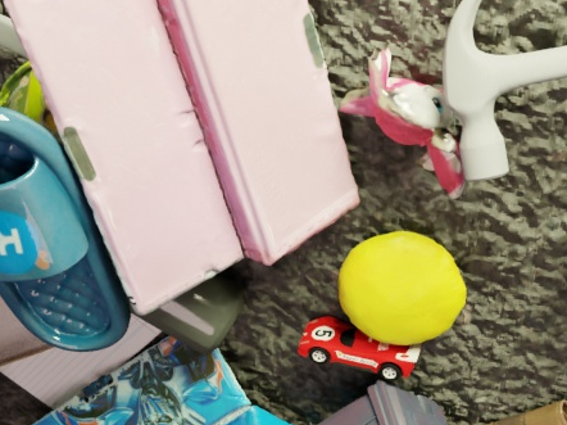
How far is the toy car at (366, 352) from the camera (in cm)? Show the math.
Edges: (302, 331), (414, 369)
Physical span ≈ 8.9 cm
Span in pixels = √((414 - 302)² + (369 - 331)²) = 118 px
Focal length ≈ 1180 px
Depth = focal length × physical span / span in pixels = 1180 × 8.9 / 118 = 89.0 cm
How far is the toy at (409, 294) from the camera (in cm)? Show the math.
Edges: (338, 288), (467, 288)
Physical span ≈ 9.3 cm
Span in pixels = 467 - 338 = 129 px
Depth = focal length × physical span / span in pixels = 1180 × 9.3 / 129 = 85.1 cm
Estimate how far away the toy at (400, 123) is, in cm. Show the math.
Edges: (349, 94), (464, 184)
Physical span ≈ 9.3 cm
Span in pixels = √((464 - 349)² + (184 - 94)²) = 146 px
Depth = focal length × physical span / span in pixels = 1180 × 9.3 / 146 = 75.2 cm
